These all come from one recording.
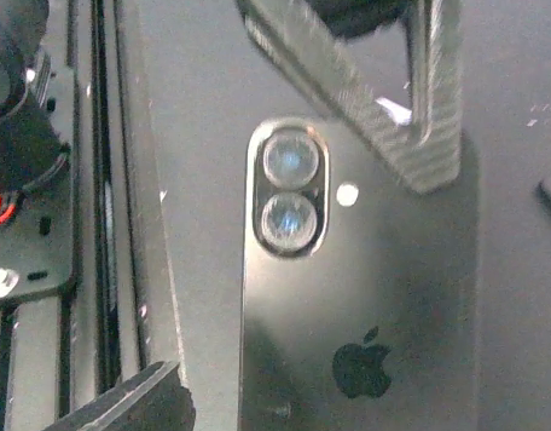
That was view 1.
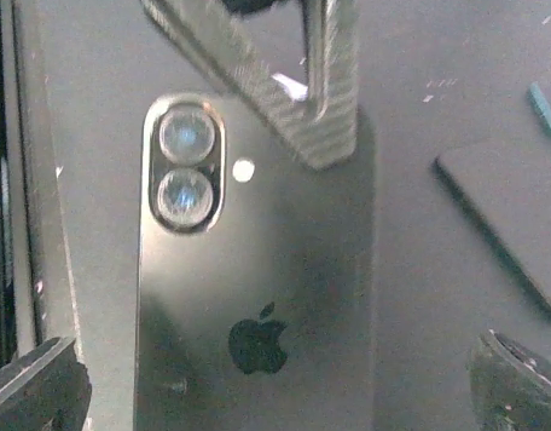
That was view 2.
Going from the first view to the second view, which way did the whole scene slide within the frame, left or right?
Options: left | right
left
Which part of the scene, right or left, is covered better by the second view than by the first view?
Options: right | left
right
